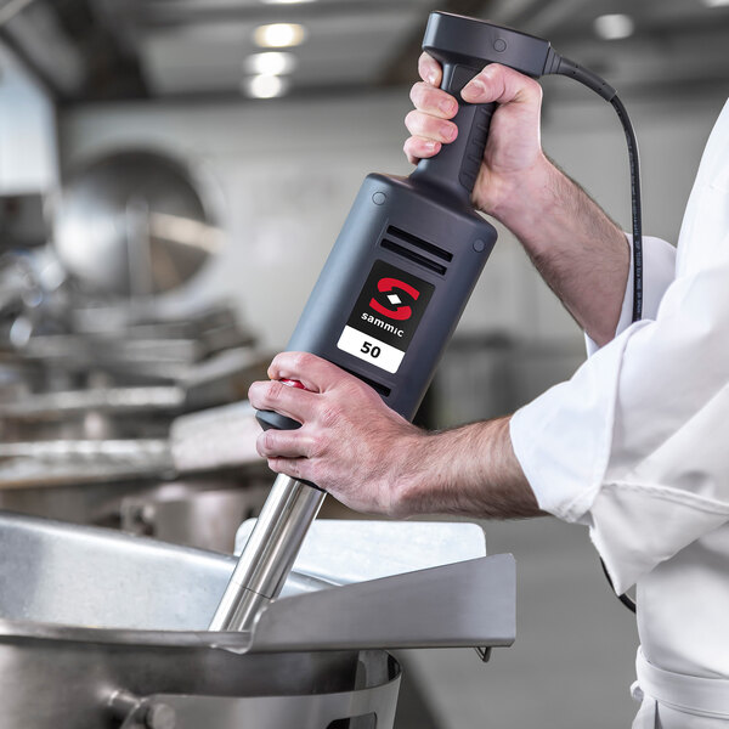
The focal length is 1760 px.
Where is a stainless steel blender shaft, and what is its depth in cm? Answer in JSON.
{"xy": [269, 553], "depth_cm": 131.0}
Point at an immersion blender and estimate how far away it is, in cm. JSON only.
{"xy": [395, 284], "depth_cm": 135.2}
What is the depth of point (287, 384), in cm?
133.3
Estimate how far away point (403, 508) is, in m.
1.266
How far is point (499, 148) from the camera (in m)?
1.507
